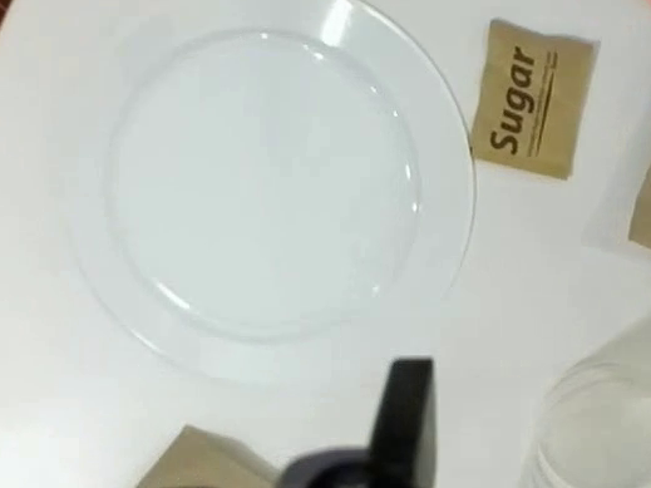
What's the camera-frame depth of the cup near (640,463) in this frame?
The cup near (640,463) sits about 41.9 cm away.

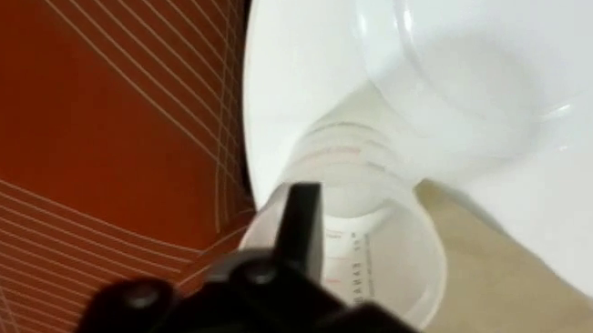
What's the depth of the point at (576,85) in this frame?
The point at (576,85) sits about 36.3 cm away.

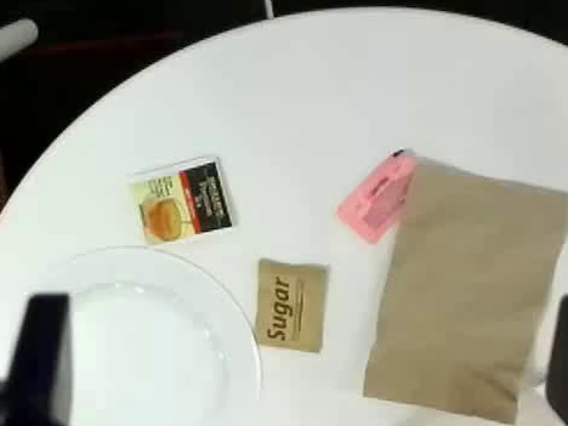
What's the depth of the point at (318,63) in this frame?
The point at (318,63) sits about 60.6 cm away.

